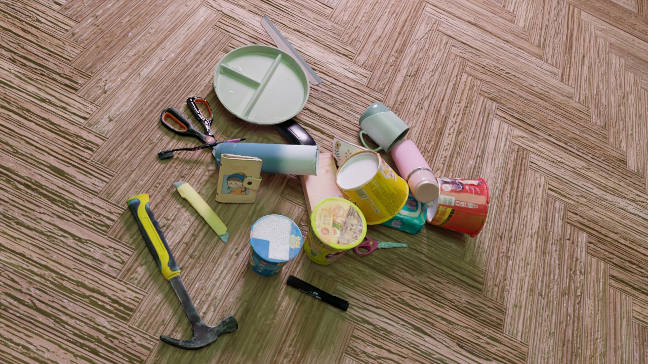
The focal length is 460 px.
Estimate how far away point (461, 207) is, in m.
1.008
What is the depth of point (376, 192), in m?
0.940
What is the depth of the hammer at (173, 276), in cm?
86.1
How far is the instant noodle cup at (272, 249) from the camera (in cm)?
89.2
